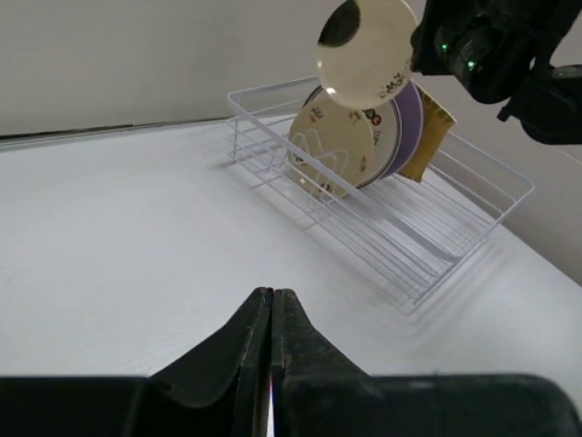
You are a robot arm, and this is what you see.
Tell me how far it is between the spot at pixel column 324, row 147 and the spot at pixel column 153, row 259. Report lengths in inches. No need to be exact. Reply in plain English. The segment joining the spot at pixel column 324, row 147 and the spot at pixel column 153, row 259 has a length of 12 inches.
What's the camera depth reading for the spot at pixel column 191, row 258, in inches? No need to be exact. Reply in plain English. The range from the camera to the spot at pixel column 191, row 258 is 23 inches.
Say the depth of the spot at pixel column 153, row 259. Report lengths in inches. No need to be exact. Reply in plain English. In camera coordinates, the spot at pixel column 153, row 259 has a depth of 22 inches.
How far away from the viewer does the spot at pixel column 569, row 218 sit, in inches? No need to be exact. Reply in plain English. The spot at pixel column 569, row 218 has a depth from the camera of 32 inches.
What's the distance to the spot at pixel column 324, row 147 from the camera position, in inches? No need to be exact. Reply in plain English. Looking through the camera, the spot at pixel column 324, row 147 is about 28 inches away.
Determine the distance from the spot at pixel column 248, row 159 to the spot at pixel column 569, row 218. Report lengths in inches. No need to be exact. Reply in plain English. As the crow flies, the spot at pixel column 248, row 159 to the spot at pixel column 569, row 218 is 22 inches.
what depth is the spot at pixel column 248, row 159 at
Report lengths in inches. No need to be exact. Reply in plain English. The depth of the spot at pixel column 248, row 159 is 31 inches.
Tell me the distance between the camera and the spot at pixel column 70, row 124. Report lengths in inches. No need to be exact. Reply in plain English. The camera is separated from the spot at pixel column 70, row 124 by 29 inches.
